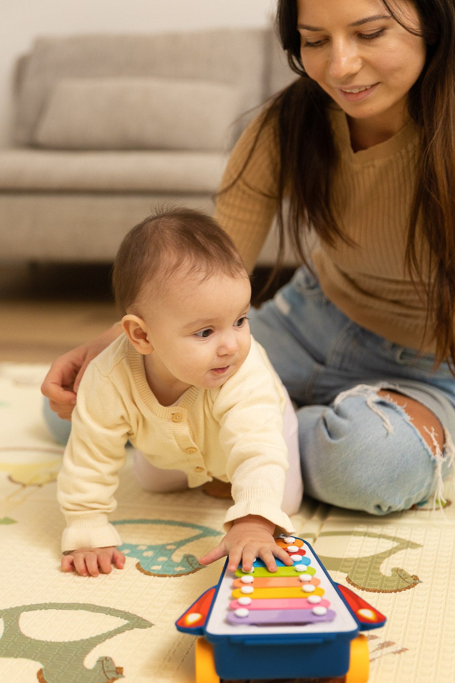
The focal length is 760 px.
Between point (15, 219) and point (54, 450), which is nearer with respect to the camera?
point (54, 450)

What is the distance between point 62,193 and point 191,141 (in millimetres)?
486

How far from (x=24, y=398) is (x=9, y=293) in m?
1.24

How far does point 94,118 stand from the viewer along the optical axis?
2538 mm

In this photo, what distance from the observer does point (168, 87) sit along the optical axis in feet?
8.34

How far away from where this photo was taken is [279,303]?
47.0 inches

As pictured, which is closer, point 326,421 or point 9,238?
point 326,421

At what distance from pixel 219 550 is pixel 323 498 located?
10.6 inches

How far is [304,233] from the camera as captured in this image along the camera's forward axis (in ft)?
3.36

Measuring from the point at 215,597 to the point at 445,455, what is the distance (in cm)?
43

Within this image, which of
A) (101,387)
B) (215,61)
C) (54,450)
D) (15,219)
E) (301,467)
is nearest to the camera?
(101,387)

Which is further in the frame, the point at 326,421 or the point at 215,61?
the point at 215,61

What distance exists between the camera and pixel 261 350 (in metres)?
0.89

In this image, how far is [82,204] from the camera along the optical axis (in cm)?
222

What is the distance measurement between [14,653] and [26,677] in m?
0.04

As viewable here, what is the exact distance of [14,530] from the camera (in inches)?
34.5

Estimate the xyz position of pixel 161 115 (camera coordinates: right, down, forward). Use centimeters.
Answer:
(-22, -73, 248)

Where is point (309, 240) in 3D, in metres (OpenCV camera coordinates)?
(0.22, -0.27, 2.05)

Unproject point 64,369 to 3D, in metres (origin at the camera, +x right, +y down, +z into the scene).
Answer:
(-0.19, 0.03, 0.90)

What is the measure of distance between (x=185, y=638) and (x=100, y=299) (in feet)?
6.20

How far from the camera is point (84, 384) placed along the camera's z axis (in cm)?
82

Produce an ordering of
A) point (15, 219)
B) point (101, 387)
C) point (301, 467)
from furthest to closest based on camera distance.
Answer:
1. point (15, 219)
2. point (301, 467)
3. point (101, 387)

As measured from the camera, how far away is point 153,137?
2.49 meters
